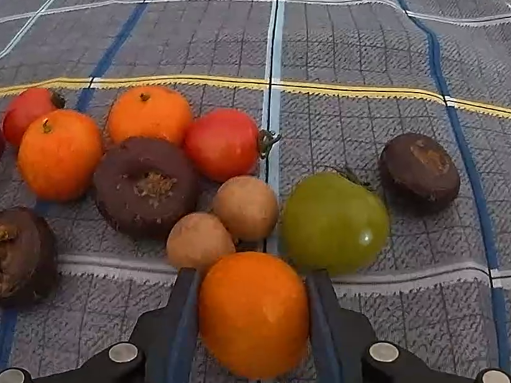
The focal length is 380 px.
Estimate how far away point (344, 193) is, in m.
0.13
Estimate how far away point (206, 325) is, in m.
0.11
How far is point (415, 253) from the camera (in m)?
0.15
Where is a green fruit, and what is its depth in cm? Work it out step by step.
Position in the image: (335, 224)
Edge pixels: (286, 202), (378, 253)
Size in pixels = sqrt((378 - 286)**2 + (253 - 202)**2) = 105 px
True size ~ 3.8 cm
Distance from the camera = focal length * true size / size in pixels = 380 * 3.8 / 105 = 13.8 cm
